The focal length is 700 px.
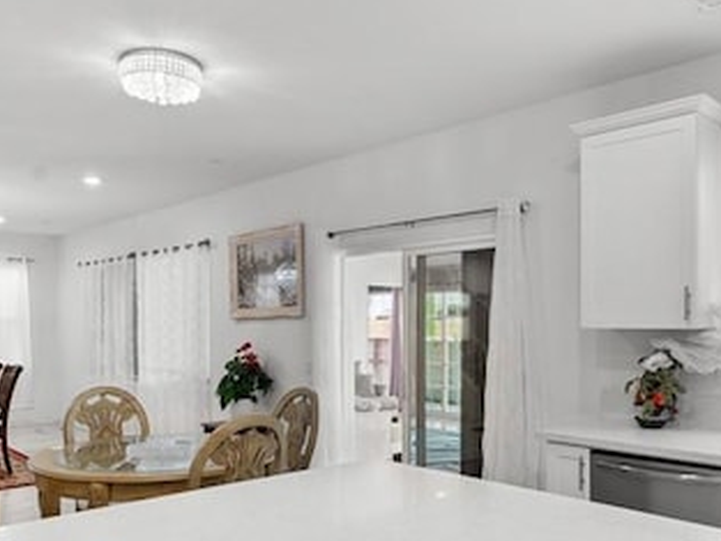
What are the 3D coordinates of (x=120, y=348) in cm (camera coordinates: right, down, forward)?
(-254, 86, 745)

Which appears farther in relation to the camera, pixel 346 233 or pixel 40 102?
pixel 346 233

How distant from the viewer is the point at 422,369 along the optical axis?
4.43 meters

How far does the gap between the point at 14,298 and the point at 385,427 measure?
6.06 meters

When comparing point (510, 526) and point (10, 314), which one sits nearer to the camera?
point (510, 526)

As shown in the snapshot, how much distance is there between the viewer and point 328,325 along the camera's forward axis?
5088 millimetres

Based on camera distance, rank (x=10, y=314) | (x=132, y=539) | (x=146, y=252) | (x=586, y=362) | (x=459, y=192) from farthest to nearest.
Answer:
(x=10, y=314)
(x=146, y=252)
(x=459, y=192)
(x=586, y=362)
(x=132, y=539)

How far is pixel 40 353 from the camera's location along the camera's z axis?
9.19 meters

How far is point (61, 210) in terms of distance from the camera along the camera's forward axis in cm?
733

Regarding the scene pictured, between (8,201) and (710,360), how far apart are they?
631 cm

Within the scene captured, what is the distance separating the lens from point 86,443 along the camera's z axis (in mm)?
3798

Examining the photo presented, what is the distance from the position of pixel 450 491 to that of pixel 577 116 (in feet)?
8.16

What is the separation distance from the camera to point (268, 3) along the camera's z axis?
2.79 meters

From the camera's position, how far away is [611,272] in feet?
10.4

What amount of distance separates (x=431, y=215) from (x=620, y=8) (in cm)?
187

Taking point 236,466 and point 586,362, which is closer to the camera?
point 236,466

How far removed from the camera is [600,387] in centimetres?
348

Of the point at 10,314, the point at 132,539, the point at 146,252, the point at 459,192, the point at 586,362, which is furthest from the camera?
the point at 10,314

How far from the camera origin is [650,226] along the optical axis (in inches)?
120

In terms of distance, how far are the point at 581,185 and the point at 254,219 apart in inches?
127

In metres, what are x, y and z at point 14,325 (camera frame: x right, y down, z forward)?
(-4.34, 0.73, 8.91)

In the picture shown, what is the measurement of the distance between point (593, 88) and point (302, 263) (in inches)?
98.9

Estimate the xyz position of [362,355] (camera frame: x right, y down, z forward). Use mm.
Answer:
(23, 639, 5071)
